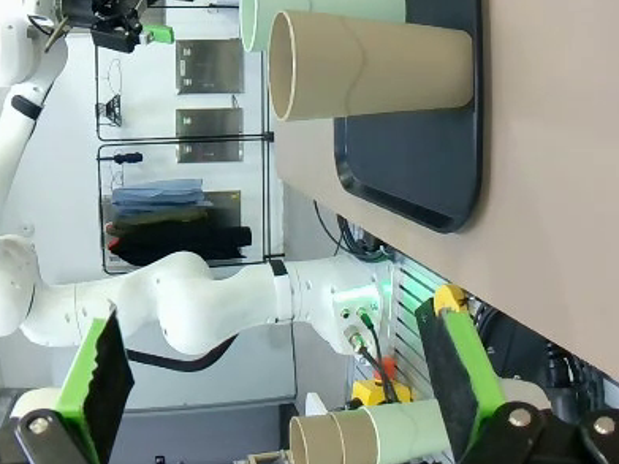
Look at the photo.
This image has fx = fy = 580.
(1) What width must the gripper clear to close on the brown cup at [375, 72]? I need it in millimeters. Return JSON.
Solution: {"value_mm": 71}
(2) Next: overall length of the brown cup at [375, 72]. I need it in millimeters. Return JSON.
Solution: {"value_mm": 167}
